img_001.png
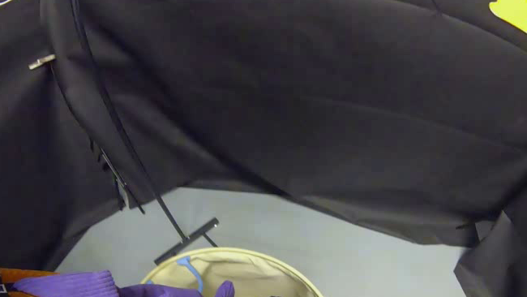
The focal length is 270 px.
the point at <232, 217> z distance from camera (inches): 38
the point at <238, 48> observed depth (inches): 25
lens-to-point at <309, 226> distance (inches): 36
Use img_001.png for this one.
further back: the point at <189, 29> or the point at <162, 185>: point at <162, 185>
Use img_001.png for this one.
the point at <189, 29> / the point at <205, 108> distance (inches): 12
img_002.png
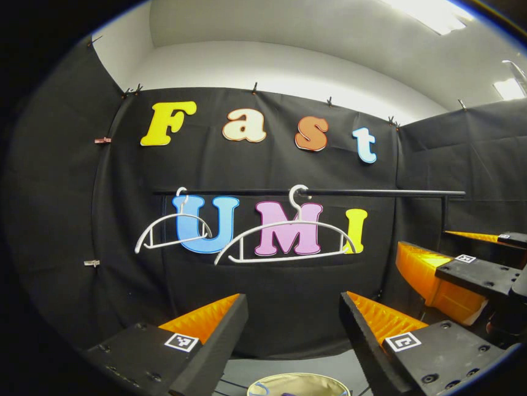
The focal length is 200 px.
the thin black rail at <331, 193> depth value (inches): 16
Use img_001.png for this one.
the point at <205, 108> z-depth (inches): 32
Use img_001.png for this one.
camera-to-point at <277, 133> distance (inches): 32
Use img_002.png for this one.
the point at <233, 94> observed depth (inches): 39
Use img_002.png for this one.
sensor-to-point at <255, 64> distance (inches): 45
